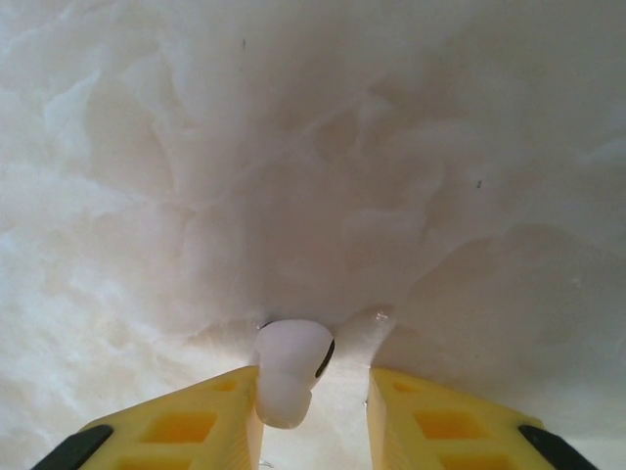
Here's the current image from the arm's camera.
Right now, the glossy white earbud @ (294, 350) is 0.014 m from the gripper tips.
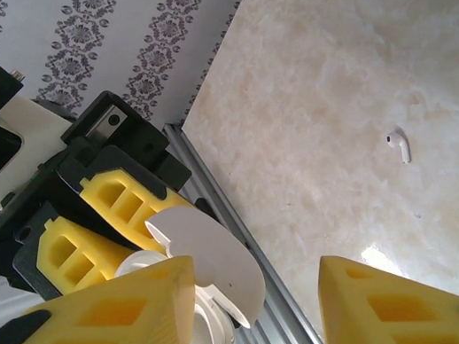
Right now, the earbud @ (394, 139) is 0.284 m from the gripper tips.
